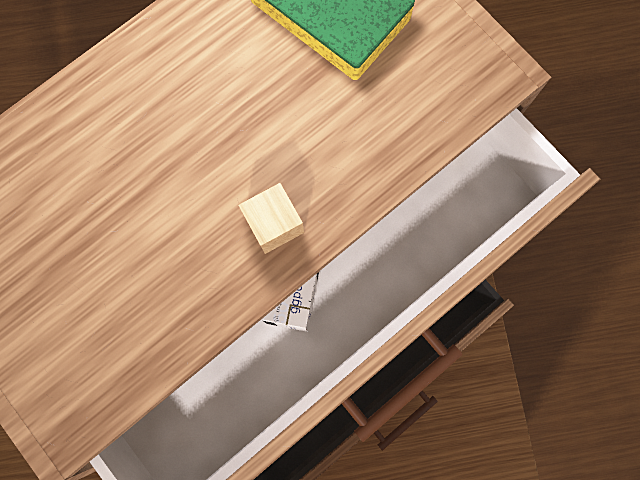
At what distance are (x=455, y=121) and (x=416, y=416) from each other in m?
0.526

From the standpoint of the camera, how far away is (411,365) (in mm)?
940

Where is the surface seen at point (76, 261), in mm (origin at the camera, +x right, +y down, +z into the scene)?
(-177, 16, 460)

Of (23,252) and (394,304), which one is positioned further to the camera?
(394,304)

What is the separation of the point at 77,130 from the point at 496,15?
64.35 inches

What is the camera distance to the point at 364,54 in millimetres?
461

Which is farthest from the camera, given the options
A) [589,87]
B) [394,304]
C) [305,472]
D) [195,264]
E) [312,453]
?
[589,87]

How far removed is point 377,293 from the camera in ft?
1.812

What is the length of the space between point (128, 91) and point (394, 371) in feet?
1.992

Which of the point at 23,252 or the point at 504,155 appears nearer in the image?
the point at 23,252

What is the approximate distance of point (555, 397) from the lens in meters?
1.631

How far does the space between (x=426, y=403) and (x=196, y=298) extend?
0.528 m

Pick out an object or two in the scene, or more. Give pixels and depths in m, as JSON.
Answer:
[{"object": "cube", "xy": [272, 218], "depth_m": 0.431}]

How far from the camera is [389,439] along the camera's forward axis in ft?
2.872

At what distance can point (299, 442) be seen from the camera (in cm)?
92.1

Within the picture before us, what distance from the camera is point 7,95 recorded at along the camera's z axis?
180.8 cm

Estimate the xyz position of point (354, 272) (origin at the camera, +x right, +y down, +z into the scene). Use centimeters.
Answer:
(3.0, 2.9, 55.6)

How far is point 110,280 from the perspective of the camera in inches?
17.98
